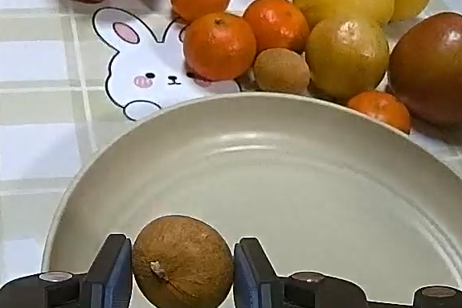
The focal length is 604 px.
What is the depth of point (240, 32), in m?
0.307
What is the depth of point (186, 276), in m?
0.146
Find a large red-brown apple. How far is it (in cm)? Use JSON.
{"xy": [448, 68], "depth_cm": 29.5}
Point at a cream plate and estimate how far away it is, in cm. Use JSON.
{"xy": [351, 177], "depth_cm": 27.0}
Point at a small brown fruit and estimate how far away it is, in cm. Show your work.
Position in the image: (281, 72)
Endpoints: (252, 67), (309, 73)
Size in the image = sqrt((309 - 252)^2 + (73 - 67)^2) = 57 px
True size ≈ 3.0 cm
Depth = focal length * true size / size in the image = 604 * 3.0 / 57 = 31.8 cm
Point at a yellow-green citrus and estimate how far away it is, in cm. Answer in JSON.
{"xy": [347, 58], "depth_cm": 30.2}
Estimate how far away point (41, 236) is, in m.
0.229
